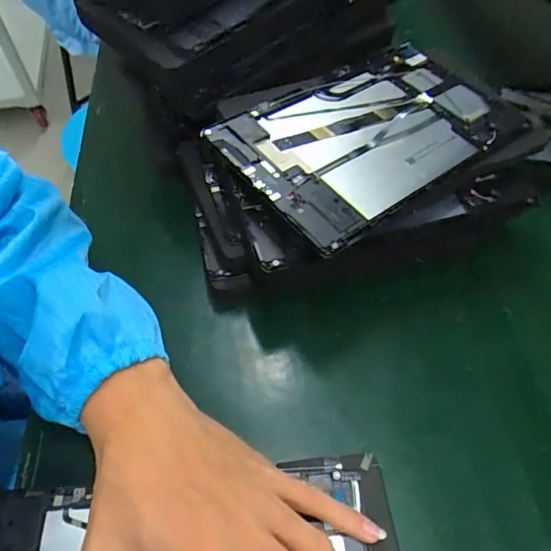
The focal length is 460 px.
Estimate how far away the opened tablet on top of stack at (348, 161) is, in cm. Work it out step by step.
Opposite edges: (267, 201), (462, 82)
Actual size ≈ 19.0 cm
Apparent size = √((462 - 267)² + (201 - 82)²) = 228 px
Depth = focal length · actual size / apparent size = 460 · 19.0 / 228 = 38.3 cm
